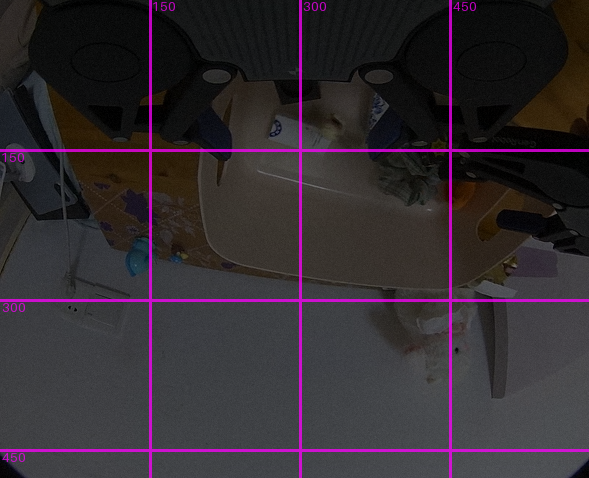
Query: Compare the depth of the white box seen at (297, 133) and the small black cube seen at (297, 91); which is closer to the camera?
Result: small black cube
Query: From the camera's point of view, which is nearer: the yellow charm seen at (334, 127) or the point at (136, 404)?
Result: yellow charm seen at (334, 127)
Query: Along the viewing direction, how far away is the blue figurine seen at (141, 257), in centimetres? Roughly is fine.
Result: 40
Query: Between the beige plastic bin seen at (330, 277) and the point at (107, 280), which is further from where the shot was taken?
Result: point at (107, 280)
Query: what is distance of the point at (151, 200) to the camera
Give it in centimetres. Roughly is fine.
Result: 35
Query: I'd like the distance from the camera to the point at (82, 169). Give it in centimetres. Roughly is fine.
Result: 31
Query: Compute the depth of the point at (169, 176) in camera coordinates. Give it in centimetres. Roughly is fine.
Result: 32
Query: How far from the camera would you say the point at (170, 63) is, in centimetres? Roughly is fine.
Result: 5
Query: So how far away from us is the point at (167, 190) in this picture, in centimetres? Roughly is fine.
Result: 34
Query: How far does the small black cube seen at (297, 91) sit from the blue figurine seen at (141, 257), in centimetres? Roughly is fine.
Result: 37
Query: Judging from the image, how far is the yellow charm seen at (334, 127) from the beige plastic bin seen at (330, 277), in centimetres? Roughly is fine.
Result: 14
